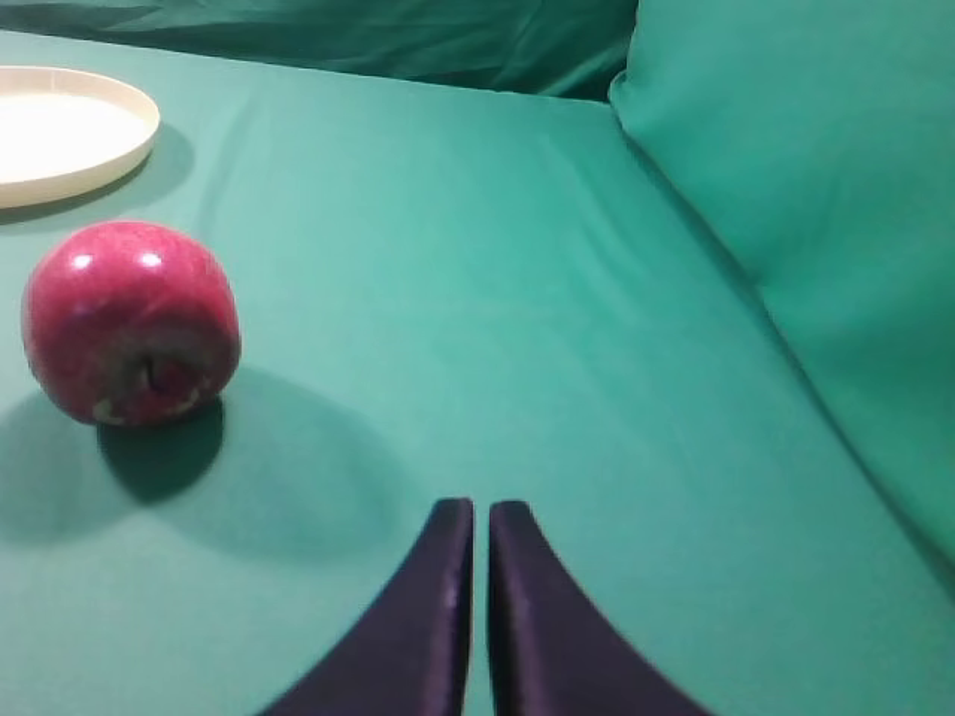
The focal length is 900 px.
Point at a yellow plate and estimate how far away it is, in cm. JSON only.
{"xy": [67, 134], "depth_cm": 48.0}
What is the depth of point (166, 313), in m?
0.258
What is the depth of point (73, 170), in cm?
41.7
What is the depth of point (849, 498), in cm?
33.0
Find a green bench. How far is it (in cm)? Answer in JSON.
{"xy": [493, 299], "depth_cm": 40.7}
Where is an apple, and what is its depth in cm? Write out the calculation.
Location: (132, 322)
Endpoints: (131, 221), (131, 425)
Size in the image = 425 − 221 = 204 px
Real size ≈ 6.2 cm
Depth = focal length × real size / size in the image = 900 × 6.2 / 204 = 27.4 cm
